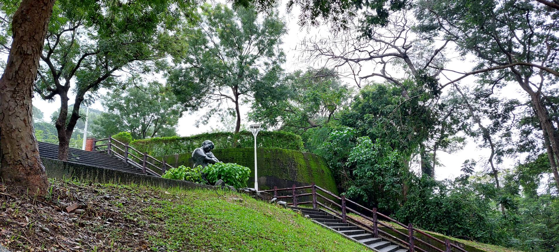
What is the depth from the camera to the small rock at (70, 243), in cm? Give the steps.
Edge pixels: (61, 242), (79, 244)
Actual size across the line of sight ≈ 21.5 cm
Apparent size = sqrt((79 - 61)^2 + (244 - 242)^2) = 18 px
Focal length ≈ 310 px
Depth = focal length * actual size / apparent size = 310 * 21.5 / 18 = 370.3 cm
